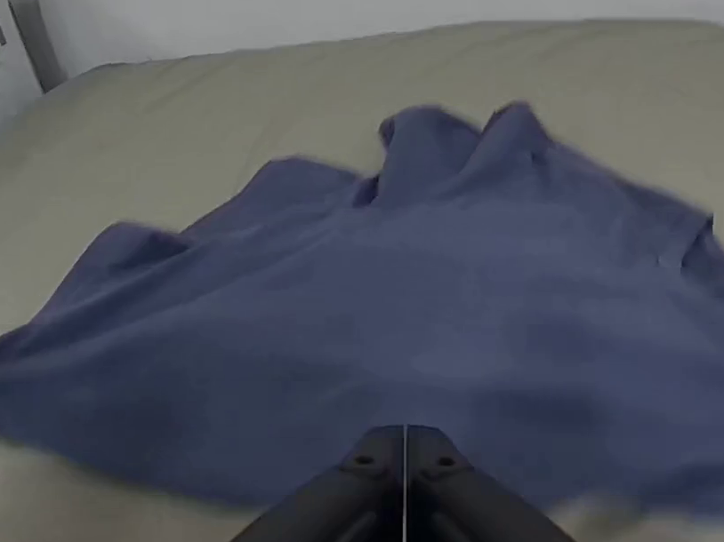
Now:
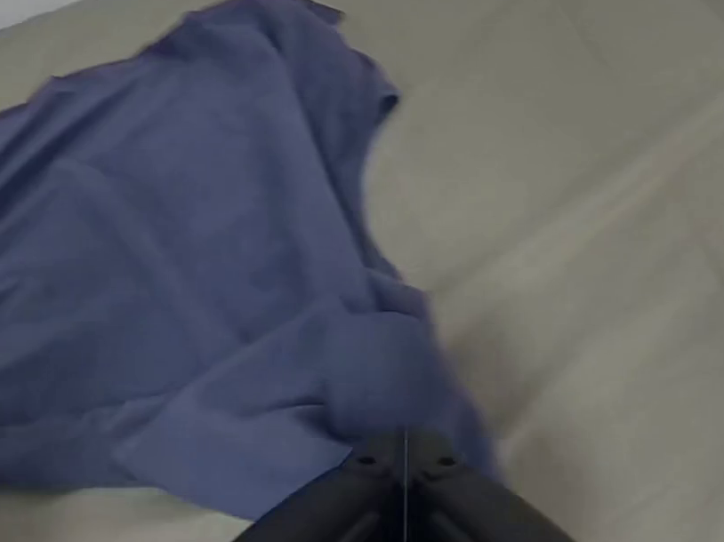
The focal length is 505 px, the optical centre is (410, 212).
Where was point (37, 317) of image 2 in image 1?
out of view
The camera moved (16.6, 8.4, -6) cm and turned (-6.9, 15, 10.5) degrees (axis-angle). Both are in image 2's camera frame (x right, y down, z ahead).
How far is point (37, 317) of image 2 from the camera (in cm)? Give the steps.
Match in image 1: out of view, so can't triangulate
Estimated depth ≈ 27.9 cm
